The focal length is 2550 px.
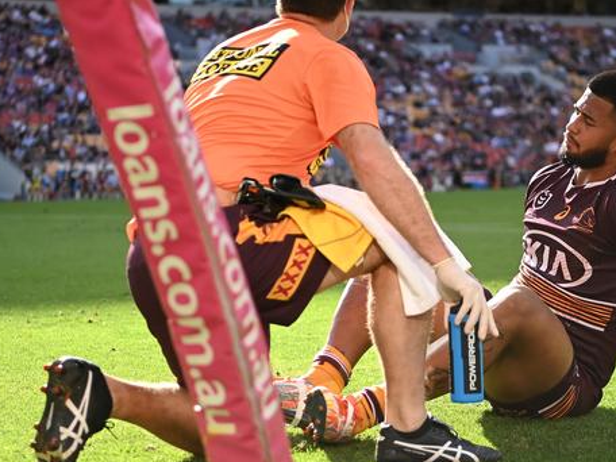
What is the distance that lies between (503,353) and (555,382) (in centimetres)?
35

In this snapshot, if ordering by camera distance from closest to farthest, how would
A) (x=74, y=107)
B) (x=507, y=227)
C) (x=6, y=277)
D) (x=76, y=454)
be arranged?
(x=76, y=454) → (x=6, y=277) → (x=507, y=227) → (x=74, y=107)

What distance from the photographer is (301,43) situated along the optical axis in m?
8.56

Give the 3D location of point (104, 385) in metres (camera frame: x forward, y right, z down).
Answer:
(8.73, -0.70, 0.53)

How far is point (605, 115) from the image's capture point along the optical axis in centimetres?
1053

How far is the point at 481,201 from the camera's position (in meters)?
58.4

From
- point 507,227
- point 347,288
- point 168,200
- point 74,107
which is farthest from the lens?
point 74,107

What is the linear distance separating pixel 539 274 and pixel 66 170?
57588 millimetres

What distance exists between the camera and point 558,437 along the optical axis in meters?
10.0

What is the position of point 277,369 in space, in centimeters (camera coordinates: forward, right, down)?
(1372, -16, 75)

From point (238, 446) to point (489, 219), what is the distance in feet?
127

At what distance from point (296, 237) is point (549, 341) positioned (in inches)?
73.8

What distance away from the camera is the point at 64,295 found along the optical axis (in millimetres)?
21862

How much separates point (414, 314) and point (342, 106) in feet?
2.51

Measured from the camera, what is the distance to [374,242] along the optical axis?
854 cm

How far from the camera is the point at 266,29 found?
898 cm

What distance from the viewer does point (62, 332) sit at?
656 inches

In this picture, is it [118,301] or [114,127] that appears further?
[118,301]

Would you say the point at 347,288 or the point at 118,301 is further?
the point at 118,301

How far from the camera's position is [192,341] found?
5991 millimetres

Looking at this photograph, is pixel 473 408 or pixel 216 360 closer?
pixel 216 360

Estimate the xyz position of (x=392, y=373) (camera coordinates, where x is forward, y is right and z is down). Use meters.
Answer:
(8.66, 0.29, 0.48)

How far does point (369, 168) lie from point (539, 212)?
3.05 metres
